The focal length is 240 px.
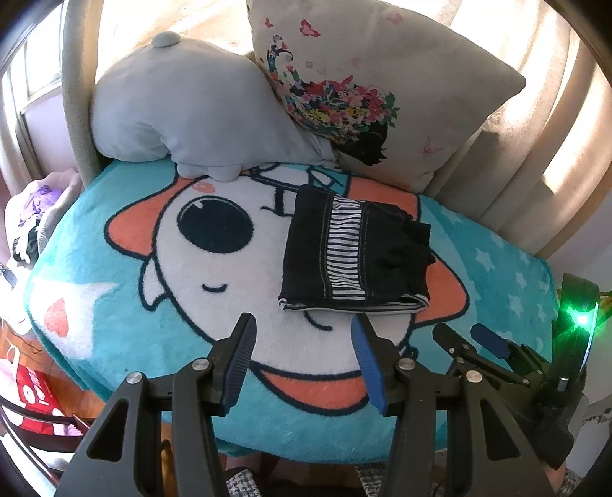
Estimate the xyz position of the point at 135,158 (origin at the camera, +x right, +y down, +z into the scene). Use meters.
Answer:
(-0.288, -0.168, 0.300)

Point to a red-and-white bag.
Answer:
(34, 398)

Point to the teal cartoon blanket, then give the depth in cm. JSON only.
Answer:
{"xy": [126, 306], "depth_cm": 19.6}

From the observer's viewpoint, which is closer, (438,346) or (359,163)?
(438,346)

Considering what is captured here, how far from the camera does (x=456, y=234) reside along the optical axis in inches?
14.44

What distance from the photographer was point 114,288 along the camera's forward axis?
0.658ft

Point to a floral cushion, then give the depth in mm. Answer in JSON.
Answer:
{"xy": [363, 91], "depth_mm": 224}

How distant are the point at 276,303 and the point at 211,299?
0.067m

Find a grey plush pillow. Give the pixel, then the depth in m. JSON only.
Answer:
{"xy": [183, 111], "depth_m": 0.242}

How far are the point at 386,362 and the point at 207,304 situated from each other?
7.53 inches

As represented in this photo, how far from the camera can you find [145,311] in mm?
199

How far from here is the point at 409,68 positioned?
179mm

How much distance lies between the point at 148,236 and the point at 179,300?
10.0 cm

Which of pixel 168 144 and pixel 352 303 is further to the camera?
pixel 168 144

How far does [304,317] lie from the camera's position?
9.12 inches

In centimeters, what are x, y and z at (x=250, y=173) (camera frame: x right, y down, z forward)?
(-8.3, -12.9, 34.4)

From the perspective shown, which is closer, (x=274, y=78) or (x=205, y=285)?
(x=205, y=285)

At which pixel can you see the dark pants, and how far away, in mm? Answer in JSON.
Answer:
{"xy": [355, 252], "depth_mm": 248}

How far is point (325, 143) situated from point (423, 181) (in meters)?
0.190

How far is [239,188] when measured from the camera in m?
0.322

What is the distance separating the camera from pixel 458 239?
36.1 centimetres

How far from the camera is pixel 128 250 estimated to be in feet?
0.749
